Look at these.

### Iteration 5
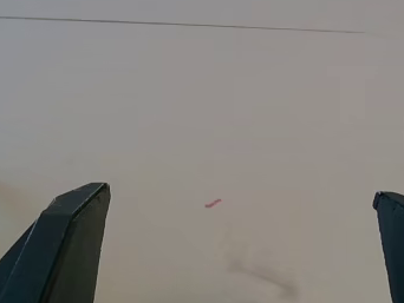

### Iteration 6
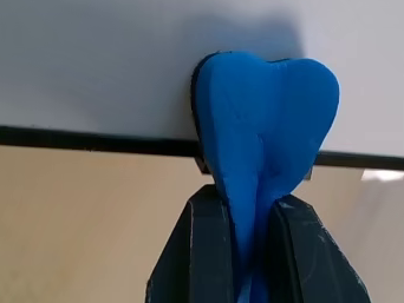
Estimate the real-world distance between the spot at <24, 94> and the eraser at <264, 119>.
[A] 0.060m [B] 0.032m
[A]
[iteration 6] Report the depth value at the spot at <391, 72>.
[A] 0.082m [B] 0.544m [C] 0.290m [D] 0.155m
[D]
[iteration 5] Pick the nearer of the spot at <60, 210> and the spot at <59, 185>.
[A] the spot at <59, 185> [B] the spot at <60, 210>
[B]
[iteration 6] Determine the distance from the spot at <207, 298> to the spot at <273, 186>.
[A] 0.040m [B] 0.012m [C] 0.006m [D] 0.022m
[A]
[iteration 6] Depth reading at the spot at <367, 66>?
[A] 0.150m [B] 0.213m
[A]
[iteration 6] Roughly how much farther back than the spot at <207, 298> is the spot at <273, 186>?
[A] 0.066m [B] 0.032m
[B]
